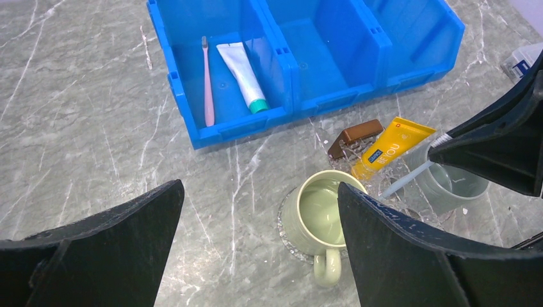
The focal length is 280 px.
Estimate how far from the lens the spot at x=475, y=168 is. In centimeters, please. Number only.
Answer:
23.2
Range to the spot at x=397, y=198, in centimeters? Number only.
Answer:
39.2
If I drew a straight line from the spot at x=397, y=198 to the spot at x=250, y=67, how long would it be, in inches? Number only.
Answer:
12.3
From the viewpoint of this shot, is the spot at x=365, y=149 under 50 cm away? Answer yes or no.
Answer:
Yes.
